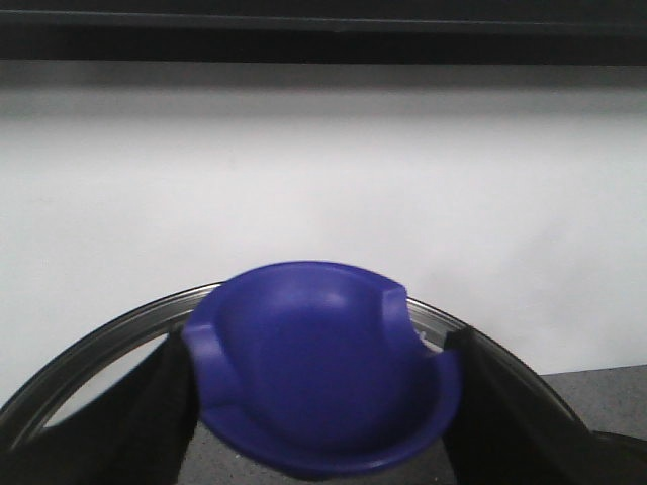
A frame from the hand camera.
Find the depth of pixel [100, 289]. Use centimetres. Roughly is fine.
roughly 37cm
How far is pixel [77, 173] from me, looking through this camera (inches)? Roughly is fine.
roughly 13in
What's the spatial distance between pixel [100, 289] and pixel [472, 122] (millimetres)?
roughly 298mm
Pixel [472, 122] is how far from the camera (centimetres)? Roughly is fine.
roughly 36cm
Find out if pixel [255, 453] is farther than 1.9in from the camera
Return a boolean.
true
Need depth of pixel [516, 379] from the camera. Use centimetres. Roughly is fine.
roughly 9cm
